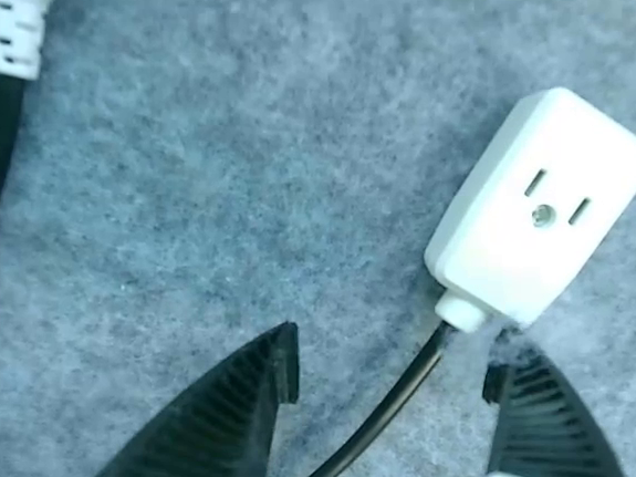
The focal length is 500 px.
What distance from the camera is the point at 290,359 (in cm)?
11.4

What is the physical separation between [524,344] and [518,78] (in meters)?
0.064

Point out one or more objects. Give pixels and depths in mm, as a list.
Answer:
- white socket (544, 209): 107 mm

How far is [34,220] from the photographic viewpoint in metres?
0.127

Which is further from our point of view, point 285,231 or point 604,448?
point 285,231

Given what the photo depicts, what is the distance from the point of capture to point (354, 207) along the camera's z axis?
0.126m

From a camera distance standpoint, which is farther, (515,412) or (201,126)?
(201,126)

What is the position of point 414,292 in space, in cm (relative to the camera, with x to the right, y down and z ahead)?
(2.5, 1.4, 12.9)

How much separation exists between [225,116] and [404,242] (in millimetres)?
54

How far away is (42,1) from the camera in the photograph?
0.113 meters

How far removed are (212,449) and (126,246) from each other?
61mm

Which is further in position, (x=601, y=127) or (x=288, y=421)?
(x=288, y=421)

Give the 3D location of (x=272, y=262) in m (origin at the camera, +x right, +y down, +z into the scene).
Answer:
(-0.012, 0.006, 0.128)

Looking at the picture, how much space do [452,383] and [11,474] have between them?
0.123 m

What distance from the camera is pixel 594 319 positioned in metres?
0.130

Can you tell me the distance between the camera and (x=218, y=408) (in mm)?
96

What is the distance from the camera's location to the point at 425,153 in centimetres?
12.3

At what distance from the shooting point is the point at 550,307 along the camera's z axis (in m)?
0.130
